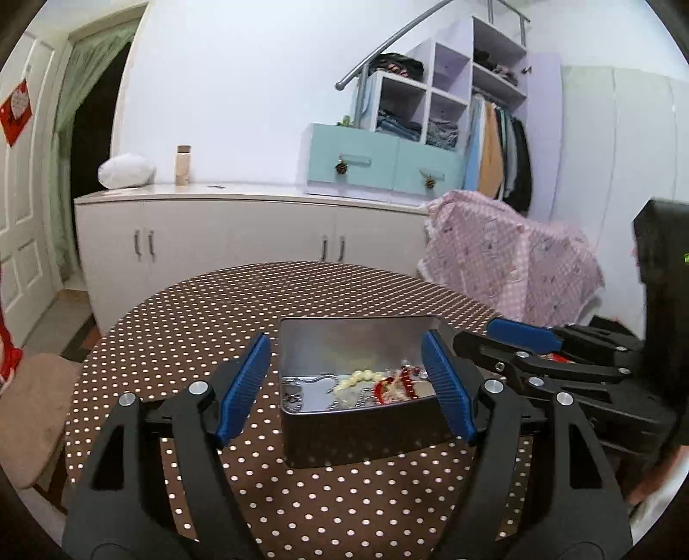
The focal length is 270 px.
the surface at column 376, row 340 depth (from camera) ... 222 millimeters
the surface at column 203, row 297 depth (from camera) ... 322 millimeters
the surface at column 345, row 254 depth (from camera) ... 1042 millimeters
